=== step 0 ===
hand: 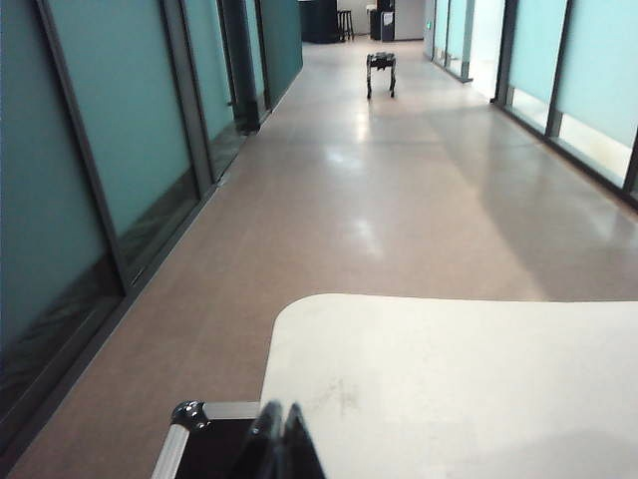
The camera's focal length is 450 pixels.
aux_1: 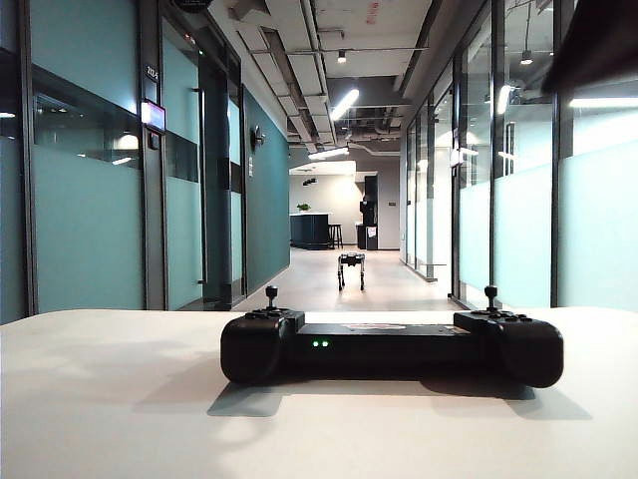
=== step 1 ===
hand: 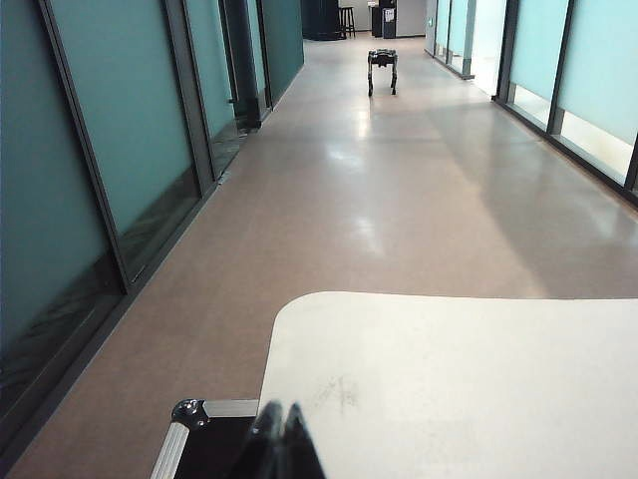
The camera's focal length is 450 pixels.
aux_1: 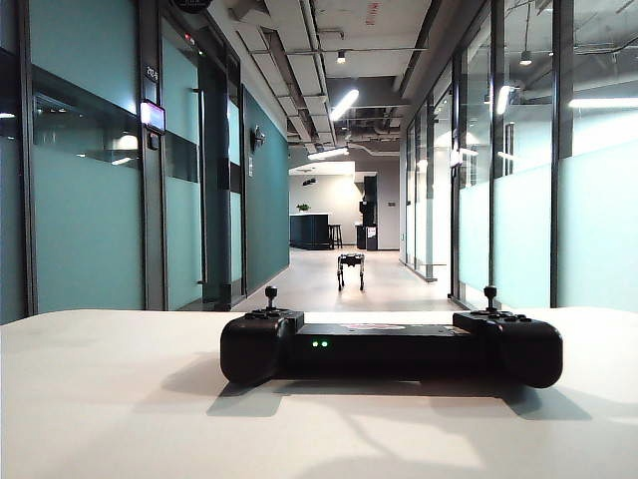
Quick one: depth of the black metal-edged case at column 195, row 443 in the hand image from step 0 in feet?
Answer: 1.8
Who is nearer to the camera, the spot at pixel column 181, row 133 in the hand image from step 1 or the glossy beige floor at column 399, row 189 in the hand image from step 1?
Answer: spot at pixel column 181, row 133 in the hand image from step 1
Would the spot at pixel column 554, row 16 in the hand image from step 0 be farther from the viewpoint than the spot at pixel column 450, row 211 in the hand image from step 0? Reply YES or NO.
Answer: YES
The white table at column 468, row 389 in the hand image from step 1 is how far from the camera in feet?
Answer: 1.0
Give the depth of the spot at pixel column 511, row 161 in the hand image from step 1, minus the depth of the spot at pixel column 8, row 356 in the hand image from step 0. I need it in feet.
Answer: 5.8
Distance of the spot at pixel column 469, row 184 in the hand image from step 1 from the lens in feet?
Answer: 8.6
